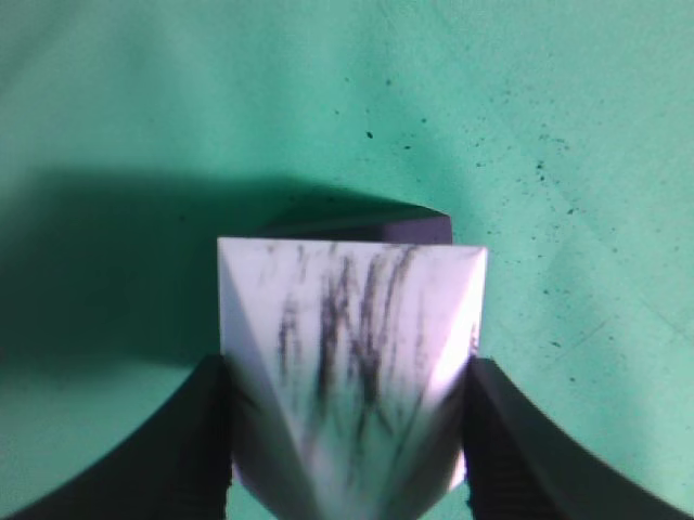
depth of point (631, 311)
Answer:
Approximately 21.6cm.
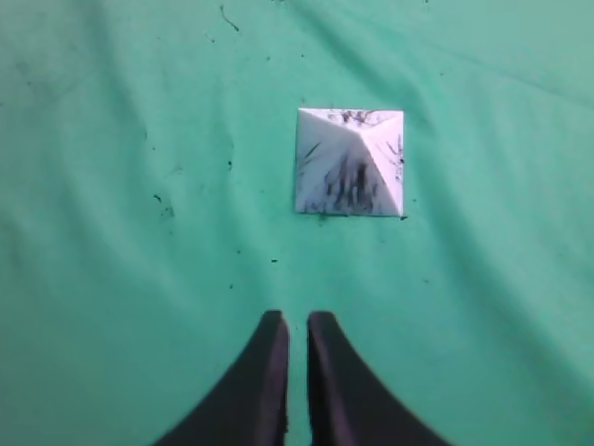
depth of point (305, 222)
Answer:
Approximately 28.1cm.
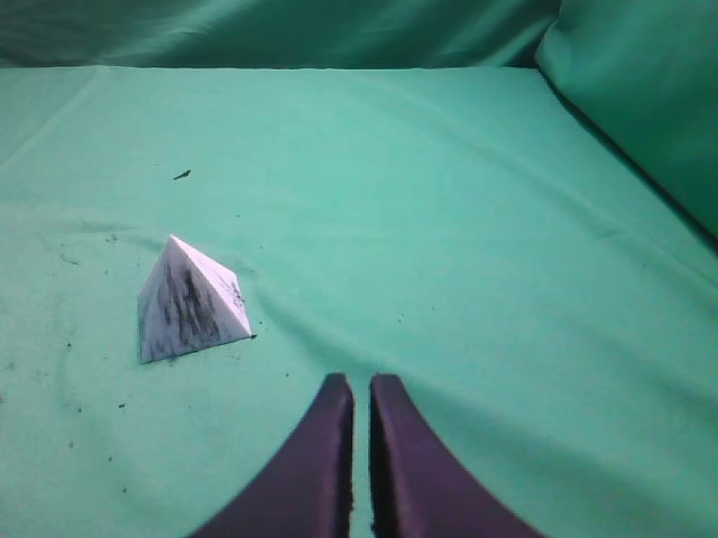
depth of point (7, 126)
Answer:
Approximately 55.1cm.
